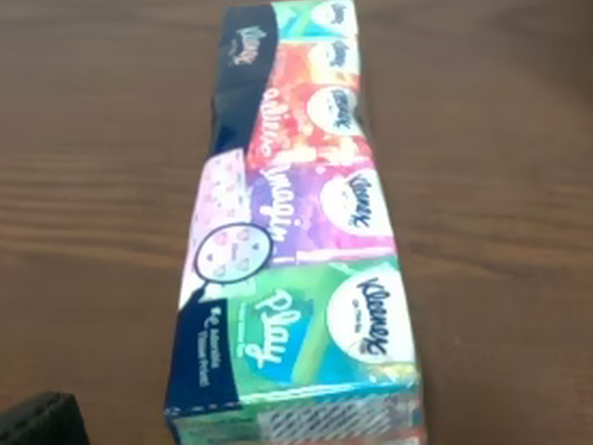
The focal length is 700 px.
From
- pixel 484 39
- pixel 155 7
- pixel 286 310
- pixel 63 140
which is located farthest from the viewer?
pixel 155 7

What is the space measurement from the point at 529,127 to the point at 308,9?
0.14 m

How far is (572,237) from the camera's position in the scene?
0.31m

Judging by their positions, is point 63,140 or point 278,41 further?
point 63,140

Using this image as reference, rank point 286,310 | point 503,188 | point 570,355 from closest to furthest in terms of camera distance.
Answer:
point 286,310 → point 570,355 → point 503,188

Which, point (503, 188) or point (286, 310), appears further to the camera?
point (503, 188)

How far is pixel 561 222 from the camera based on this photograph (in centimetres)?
31.7

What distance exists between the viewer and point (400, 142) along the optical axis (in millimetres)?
378

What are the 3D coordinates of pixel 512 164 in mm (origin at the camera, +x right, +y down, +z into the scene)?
(113, -30, 354)

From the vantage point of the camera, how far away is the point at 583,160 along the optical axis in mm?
351

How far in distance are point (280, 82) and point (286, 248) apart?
106 mm

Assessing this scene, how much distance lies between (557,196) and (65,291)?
230mm

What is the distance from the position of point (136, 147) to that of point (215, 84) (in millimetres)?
85

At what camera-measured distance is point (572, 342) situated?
0.27 meters

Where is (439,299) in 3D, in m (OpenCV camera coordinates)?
(0.060, 0.033, 0.291)

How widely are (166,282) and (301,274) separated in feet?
0.33

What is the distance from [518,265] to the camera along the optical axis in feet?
0.98

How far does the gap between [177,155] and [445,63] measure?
0.588 ft

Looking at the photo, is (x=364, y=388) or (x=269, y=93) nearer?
(x=364, y=388)

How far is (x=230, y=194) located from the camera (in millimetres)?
266

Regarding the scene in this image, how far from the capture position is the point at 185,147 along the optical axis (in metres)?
0.39

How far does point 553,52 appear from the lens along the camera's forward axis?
1.434 ft

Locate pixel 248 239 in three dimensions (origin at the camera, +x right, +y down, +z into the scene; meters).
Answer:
(-0.016, 0.006, 0.248)
